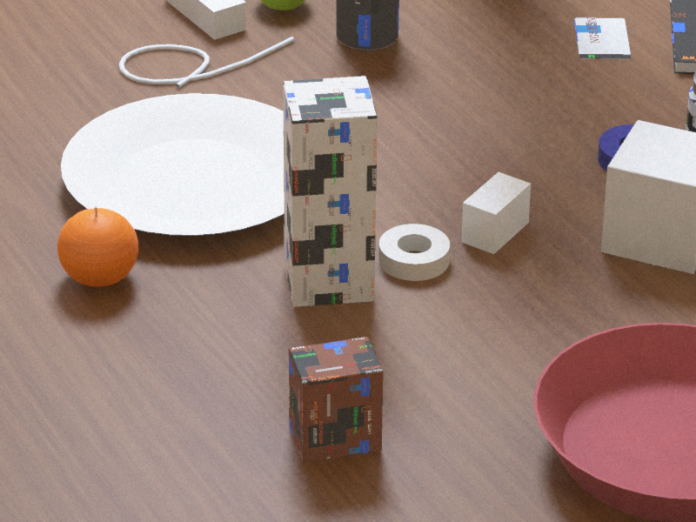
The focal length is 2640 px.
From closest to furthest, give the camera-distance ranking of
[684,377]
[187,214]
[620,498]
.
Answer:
[620,498] < [684,377] < [187,214]

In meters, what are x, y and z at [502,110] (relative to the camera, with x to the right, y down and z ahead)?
(0.157, -0.153, 2.681)

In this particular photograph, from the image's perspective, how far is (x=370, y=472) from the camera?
2202 mm

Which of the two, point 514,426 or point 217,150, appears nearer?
point 514,426

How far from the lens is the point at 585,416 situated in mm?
2261

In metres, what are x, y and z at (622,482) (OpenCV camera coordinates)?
(0.227, 0.183, 2.188)

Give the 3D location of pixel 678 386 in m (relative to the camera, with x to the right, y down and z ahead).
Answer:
(0.287, 0.109, 2.296)

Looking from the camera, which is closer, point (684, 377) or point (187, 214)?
point (684, 377)

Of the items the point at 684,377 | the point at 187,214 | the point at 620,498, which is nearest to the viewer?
the point at 620,498

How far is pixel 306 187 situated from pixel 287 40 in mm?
490

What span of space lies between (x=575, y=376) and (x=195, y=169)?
497mm

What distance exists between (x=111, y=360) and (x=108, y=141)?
1.123ft

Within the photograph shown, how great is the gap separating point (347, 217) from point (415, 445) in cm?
23.2

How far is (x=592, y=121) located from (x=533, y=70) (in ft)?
0.370

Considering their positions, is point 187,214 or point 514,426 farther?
point 187,214

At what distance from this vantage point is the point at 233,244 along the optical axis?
8.133 feet

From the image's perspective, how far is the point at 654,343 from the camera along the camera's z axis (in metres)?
2.302

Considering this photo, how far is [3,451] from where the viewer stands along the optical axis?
222.1 centimetres

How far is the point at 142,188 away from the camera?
2.549m

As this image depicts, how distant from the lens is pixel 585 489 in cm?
217.9

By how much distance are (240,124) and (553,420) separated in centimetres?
55.8

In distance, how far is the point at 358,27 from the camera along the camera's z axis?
2.756 metres

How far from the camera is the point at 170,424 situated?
2.254m
